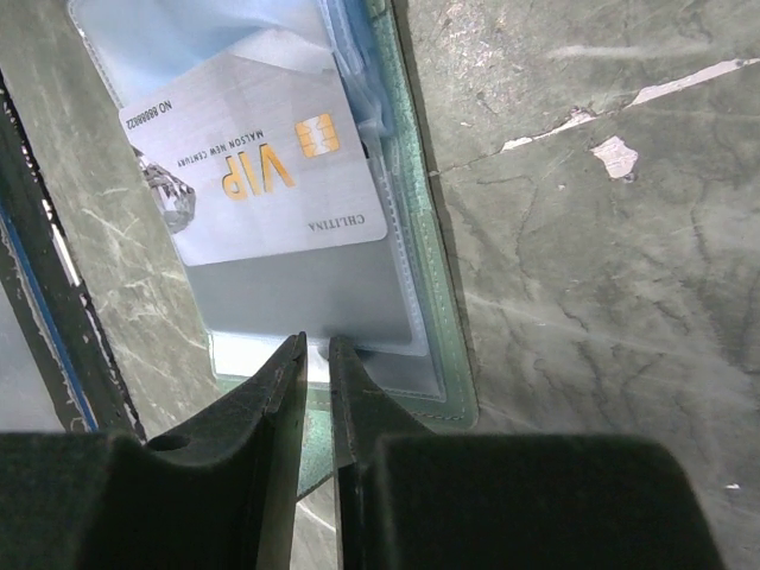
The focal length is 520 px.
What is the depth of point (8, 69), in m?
0.25
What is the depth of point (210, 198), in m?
0.16
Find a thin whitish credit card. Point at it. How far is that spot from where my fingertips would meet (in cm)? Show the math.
Where the fingertips would meet: pixel (317, 347), depth ≈ 14.9 cm
Thin whitish credit card: pixel (245, 127), depth ≈ 13.9 cm
Forward = object depth - fingertip depth = 13.9 - 14.9 = -1.0 cm
Right of the fingertips ≈ -1.9 cm
Down from the fingertips ≈ -6.0 cm
Straight-line distance = sqrt(forward^2 + right^2 + down^2) = sqrt((-1.0)^2 + (-1.9)^2 + (-6.0)^2) = 6.4 cm
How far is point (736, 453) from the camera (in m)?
0.10
